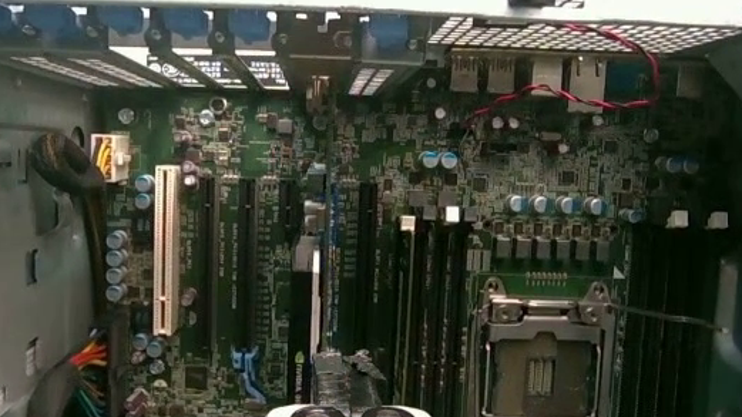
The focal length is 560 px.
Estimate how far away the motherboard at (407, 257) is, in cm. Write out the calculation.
True span ≈ 27.2 cm
Opposite edges: (108, 250), (630, 263)
Apparent span = √((630 - 108)² + (263 - 250)²) = 522 px
Depth = focal length · true span / apparent span = 560 · 27.2 / 522 = 29.2 cm
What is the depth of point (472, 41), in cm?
24.4
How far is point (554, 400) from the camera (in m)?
0.295
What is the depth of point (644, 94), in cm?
28.5
